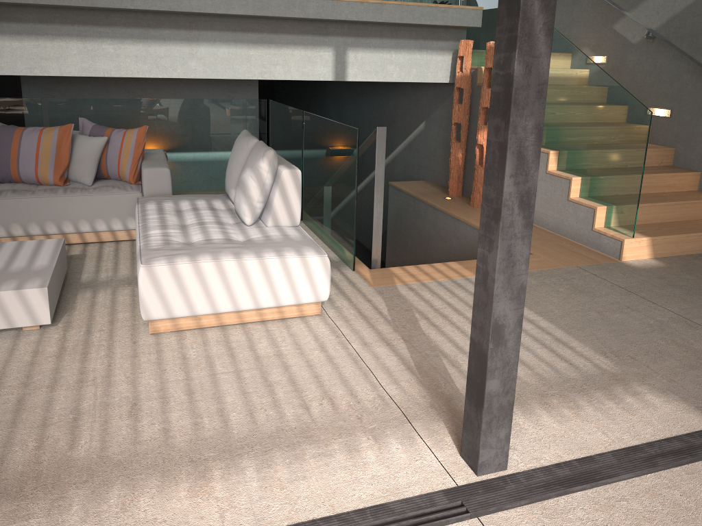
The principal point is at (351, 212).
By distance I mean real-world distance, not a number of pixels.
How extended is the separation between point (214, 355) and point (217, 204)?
5.21 feet

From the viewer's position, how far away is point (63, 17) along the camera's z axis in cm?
519

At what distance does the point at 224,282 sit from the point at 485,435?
1.58m

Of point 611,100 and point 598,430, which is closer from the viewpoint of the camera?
point 598,430

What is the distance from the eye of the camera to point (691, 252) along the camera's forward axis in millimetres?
4770

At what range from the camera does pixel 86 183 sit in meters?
4.75

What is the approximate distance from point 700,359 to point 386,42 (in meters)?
4.25

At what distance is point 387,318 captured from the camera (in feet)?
11.2

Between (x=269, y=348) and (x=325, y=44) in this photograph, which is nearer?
(x=269, y=348)

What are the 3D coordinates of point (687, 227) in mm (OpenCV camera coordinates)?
(2729, 121, 4917)

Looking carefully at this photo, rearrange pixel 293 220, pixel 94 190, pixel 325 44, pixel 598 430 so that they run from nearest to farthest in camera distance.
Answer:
pixel 598 430 → pixel 293 220 → pixel 94 190 → pixel 325 44

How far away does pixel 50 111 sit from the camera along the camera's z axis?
19.0 ft

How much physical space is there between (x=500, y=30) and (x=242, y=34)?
4286 mm

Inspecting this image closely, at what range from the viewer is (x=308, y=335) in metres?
3.19

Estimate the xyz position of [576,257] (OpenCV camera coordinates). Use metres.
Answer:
(1.72, 0.34, 4.62)

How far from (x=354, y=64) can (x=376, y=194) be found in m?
2.38

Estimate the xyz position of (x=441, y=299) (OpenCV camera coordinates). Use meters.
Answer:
(0.56, 0.54, 3.72)

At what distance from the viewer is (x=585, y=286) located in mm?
4007

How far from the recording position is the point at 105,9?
5.28 m

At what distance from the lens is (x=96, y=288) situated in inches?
147

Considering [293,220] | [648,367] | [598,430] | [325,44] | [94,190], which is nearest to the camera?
[598,430]

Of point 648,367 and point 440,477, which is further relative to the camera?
point 648,367

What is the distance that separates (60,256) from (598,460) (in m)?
3.07
